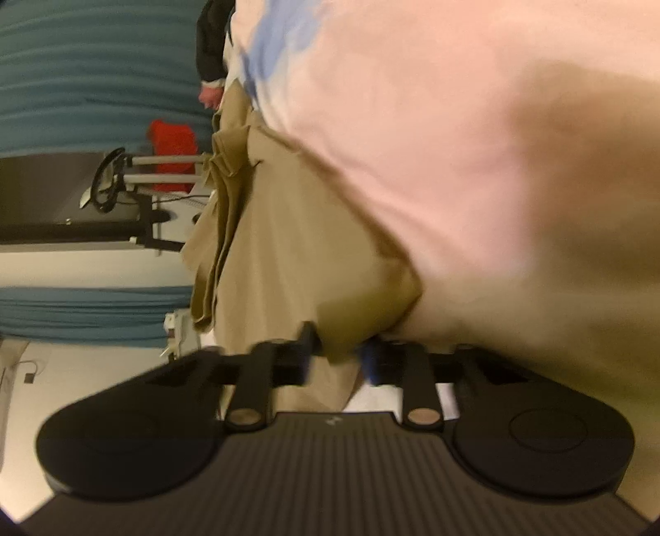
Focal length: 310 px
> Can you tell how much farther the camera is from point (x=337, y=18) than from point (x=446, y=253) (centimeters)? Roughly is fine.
5 cm
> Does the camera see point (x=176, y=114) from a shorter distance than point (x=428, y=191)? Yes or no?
No
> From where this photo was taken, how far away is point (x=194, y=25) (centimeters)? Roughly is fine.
102 cm
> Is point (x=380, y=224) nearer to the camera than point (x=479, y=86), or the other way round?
Point (x=479, y=86)
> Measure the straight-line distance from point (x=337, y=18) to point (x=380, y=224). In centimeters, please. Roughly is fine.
15 cm
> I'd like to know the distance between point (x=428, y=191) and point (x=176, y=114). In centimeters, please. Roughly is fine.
153 cm
